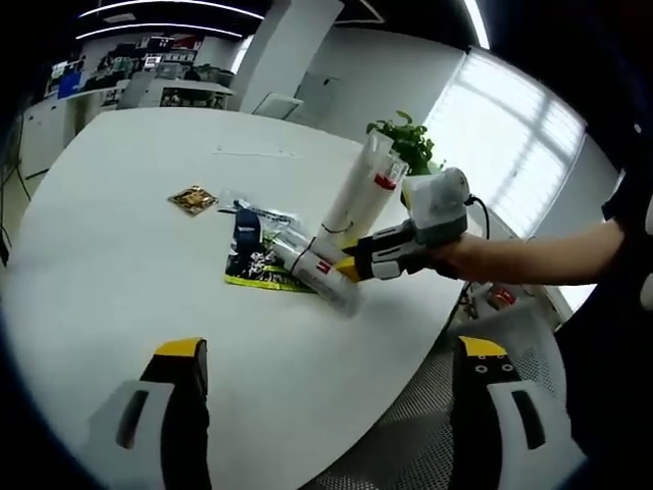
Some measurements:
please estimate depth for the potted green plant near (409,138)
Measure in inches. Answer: 35.6
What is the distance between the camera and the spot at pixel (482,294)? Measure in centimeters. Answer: 139.3
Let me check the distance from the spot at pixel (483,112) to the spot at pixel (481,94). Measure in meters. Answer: 0.263
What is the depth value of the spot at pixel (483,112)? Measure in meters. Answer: 1.670
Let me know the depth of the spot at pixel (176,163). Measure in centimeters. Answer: 33.1
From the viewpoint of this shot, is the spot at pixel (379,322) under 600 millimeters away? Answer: Yes.
